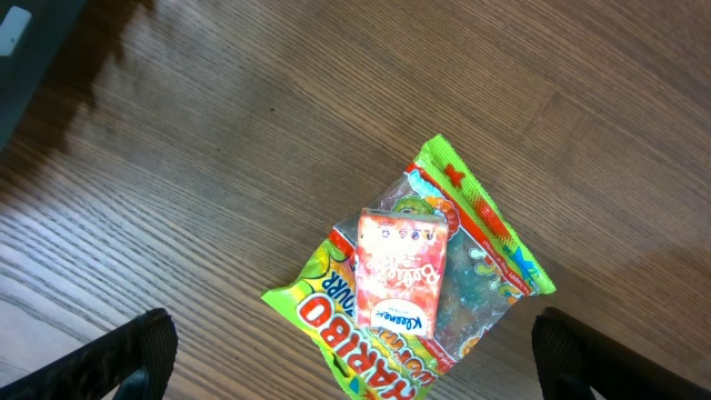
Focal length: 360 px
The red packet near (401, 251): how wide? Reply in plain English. Something like 5.1 centimeters.
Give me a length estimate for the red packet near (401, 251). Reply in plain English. Roughly 7.4 centimeters at its longest.
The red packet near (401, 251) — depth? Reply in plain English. About 21.0 centimeters from the camera.
